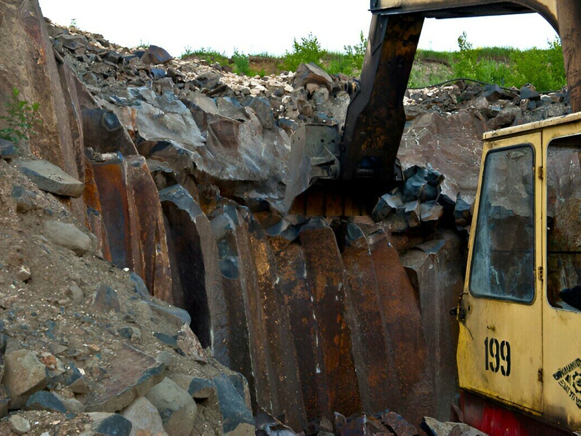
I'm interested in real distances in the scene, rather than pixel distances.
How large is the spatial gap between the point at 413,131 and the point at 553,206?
6.50 m

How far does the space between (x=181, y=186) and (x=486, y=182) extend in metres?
2.97

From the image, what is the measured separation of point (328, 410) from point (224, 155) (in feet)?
9.98

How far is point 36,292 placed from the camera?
267 cm

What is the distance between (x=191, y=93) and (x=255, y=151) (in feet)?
3.51

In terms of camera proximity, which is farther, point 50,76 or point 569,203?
point 50,76

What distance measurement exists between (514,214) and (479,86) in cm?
870

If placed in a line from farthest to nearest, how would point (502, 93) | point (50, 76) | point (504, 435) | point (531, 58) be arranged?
1. point (531, 58)
2. point (502, 93)
3. point (50, 76)
4. point (504, 435)

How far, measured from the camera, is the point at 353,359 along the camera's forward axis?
21.8ft

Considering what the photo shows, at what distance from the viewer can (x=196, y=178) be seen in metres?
6.73

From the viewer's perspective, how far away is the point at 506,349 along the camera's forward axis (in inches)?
144

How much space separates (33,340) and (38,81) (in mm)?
2672

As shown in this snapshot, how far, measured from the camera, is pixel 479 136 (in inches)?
394

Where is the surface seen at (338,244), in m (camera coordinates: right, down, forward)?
(0.52, 0.28, 7.07)

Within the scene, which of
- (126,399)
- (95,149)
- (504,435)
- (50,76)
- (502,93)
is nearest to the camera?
(126,399)

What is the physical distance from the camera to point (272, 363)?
5996mm

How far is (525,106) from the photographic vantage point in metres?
10.8

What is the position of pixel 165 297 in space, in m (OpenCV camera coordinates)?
(-0.97, 0.61, 5.08)

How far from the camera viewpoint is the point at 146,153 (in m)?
6.28

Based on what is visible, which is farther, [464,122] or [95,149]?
[464,122]

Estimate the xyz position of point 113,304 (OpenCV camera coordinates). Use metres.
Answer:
(-0.79, 0.38, 2.93)

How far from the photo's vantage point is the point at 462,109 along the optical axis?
11.0 m

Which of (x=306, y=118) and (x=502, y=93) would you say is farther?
(x=502, y=93)
